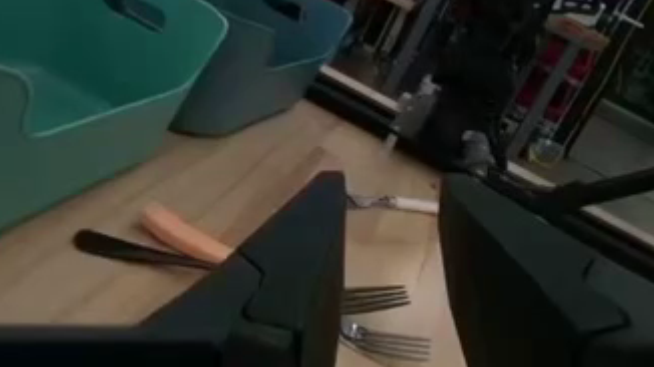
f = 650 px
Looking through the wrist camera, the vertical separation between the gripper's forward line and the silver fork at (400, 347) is 24.2 cm down.
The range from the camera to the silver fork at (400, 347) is 42.2 cm.
